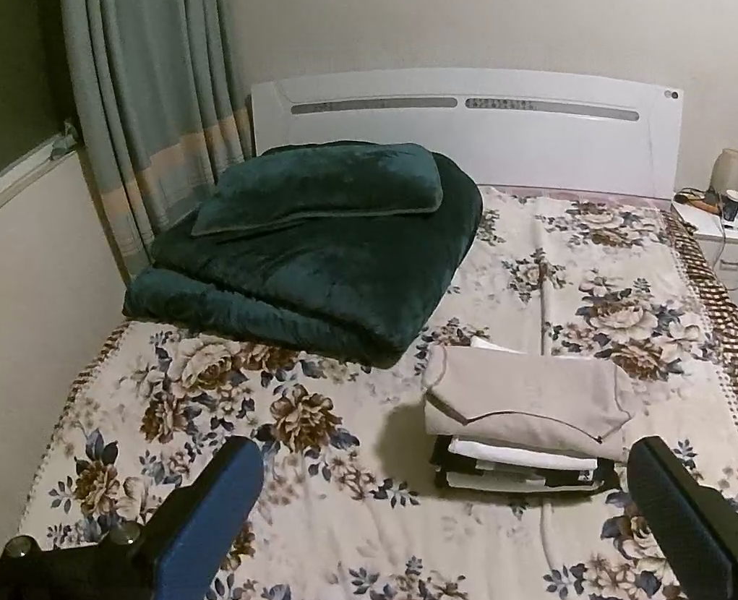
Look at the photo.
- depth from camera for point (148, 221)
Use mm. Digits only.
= 1431
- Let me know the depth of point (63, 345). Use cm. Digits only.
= 117.0
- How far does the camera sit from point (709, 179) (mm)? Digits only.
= 1507
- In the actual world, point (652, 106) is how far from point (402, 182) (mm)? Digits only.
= 1134
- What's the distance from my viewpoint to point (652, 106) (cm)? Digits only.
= 138.3
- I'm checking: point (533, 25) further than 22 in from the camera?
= yes
